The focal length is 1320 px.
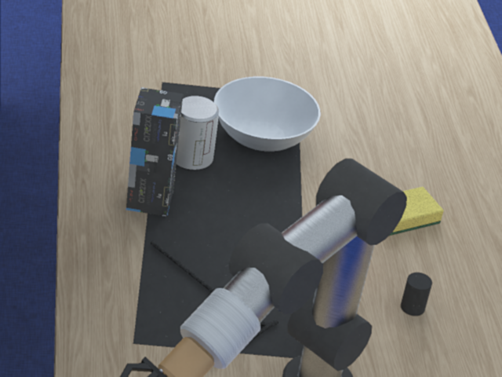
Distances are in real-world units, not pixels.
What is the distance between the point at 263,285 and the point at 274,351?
0.39 m

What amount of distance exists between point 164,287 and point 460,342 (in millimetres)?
464

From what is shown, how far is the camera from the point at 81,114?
7.765 feet

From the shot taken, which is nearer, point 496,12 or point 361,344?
point 361,344

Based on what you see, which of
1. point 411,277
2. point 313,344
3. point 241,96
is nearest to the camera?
point 313,344

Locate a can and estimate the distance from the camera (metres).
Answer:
[197,133], 2.222 metres

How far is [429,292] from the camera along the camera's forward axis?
6.678 feet

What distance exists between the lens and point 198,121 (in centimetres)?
220.8

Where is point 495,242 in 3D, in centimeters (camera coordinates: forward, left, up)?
(222.0, -41.3, -9.1)

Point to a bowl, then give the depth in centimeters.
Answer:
[267,112], 241.9 centimeters

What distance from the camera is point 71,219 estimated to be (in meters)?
2.14

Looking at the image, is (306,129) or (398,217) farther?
(306,129)

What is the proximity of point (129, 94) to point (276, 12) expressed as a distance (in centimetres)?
44.7

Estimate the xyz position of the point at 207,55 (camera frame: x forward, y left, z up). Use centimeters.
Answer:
(256.7, 8.5, 26.0)

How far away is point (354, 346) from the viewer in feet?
5.90

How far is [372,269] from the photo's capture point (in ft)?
6.99

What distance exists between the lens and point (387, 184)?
1.66m

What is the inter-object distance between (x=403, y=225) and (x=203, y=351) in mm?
718

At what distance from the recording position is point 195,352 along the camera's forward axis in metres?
1.56
